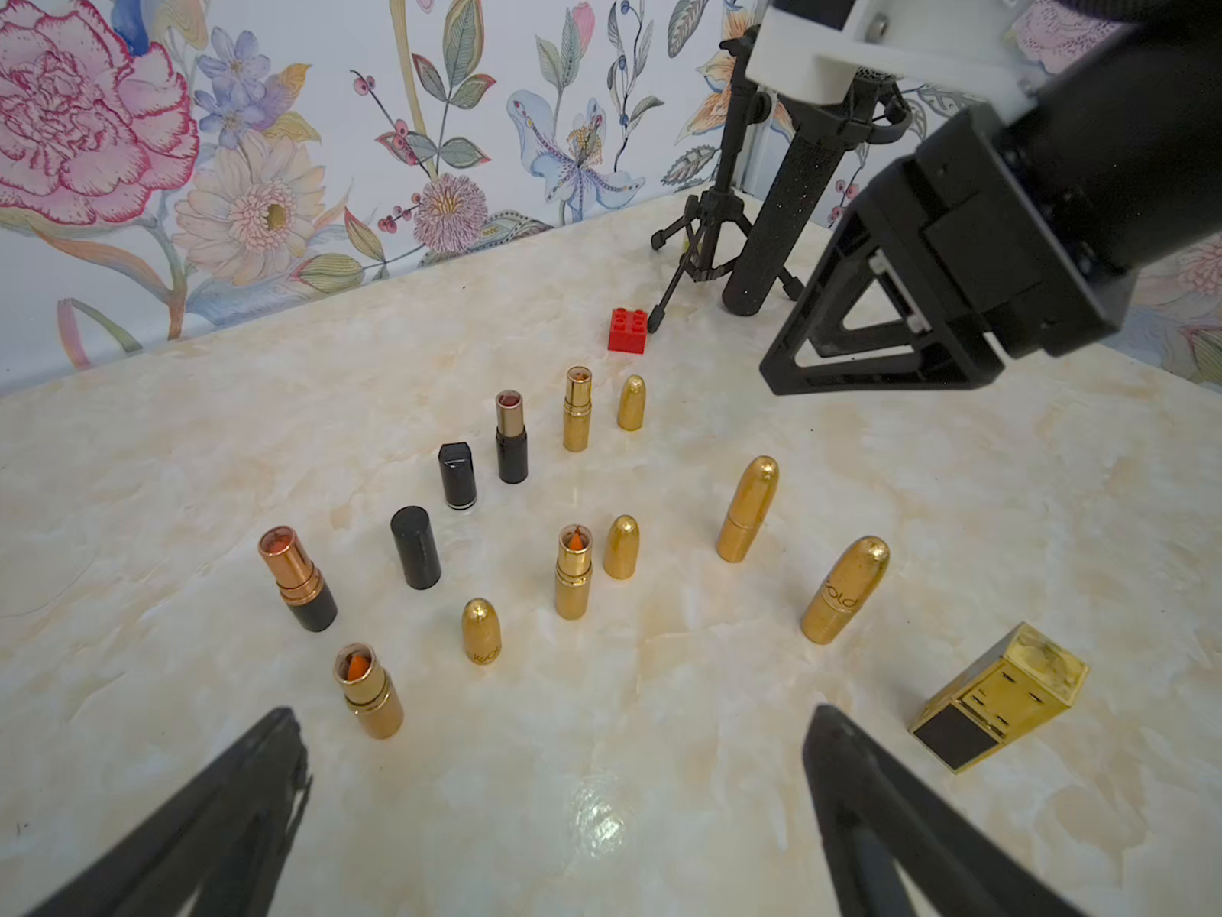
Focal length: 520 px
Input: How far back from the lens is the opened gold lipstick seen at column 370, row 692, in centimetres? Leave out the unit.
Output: 21
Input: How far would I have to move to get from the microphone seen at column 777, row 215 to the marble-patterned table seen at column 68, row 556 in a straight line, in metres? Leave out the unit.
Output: 0.55
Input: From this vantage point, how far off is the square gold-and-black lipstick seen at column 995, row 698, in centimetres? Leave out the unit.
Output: 21
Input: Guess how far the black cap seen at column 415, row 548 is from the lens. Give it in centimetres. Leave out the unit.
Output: 27
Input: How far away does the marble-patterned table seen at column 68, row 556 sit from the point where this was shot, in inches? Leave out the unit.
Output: 12
